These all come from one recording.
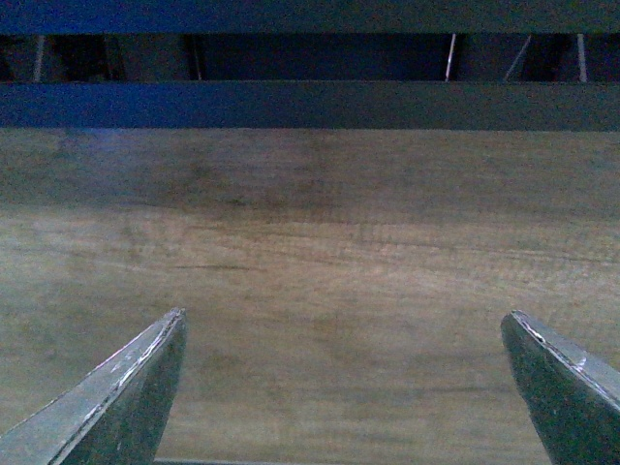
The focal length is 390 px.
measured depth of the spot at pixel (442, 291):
30.0 centimeters
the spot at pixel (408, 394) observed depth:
35.9 centimeters
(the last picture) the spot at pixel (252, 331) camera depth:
33.0 centimeters
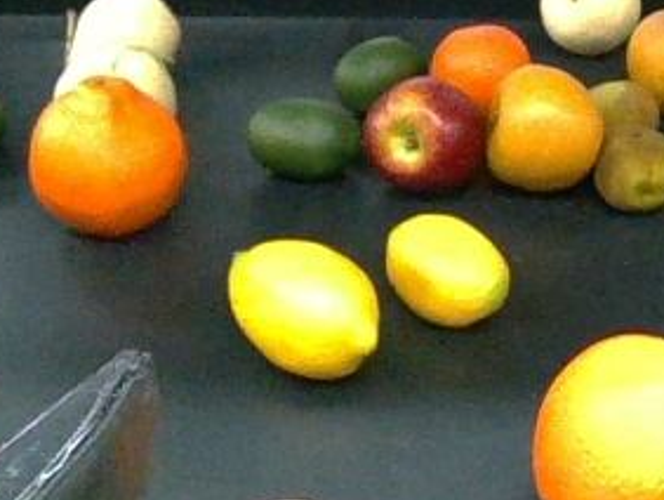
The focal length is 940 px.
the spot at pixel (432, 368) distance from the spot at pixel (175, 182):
22.7 centimeters
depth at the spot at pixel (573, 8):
82.0 centimeters
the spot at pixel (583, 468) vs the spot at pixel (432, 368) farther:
the spot at pixel (432, 368)
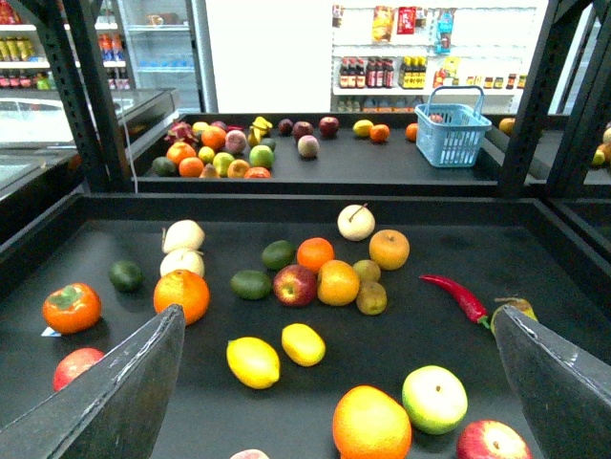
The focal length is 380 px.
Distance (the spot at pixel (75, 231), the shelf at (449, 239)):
91.8 centimeters
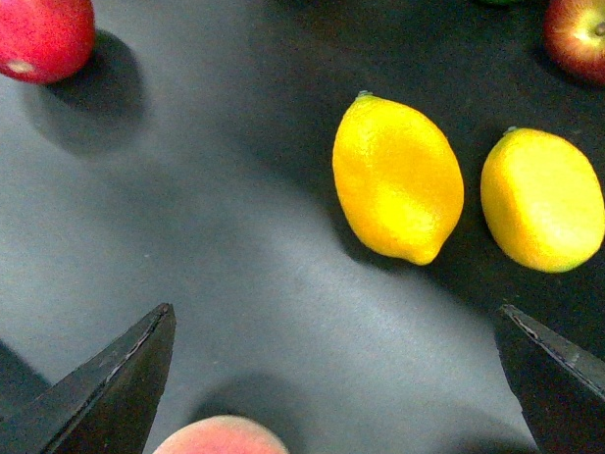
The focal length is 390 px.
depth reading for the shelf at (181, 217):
23.8 centimeters
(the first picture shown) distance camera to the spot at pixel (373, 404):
36.9 centimeters
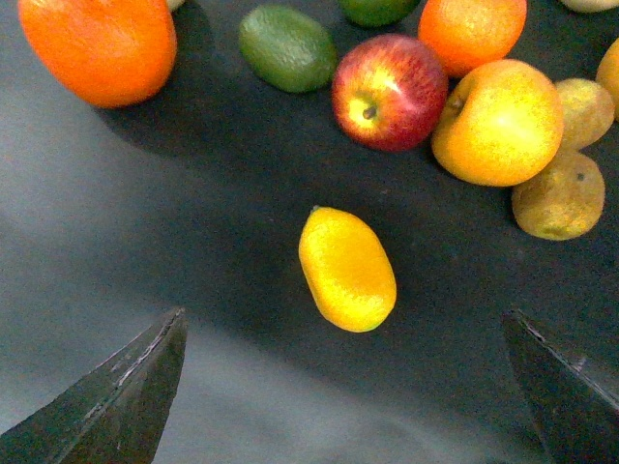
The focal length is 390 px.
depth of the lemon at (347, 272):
21.4 centimeters
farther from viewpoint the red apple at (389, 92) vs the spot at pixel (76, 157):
the spot at pixel (76, 157)
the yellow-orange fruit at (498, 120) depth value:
22.9 centimeters
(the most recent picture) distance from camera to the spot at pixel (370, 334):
25.3 centimeters
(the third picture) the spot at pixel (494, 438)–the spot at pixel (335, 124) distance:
128.8 centimeters
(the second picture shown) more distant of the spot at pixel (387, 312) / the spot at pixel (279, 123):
the spot at pixel (279, 123)
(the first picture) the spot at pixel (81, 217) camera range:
28.7 centimeters
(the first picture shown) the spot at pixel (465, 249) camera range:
28.2 centimeters
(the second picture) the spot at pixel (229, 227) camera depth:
65.1 centimeters
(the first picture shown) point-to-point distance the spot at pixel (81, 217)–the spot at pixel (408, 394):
31.7 centimeters
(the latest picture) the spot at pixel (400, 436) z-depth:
23.5 centimeters
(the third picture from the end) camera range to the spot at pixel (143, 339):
8.2 centimeters
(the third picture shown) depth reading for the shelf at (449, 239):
90.6 centimeters
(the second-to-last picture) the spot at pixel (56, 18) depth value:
21.7 centimeters
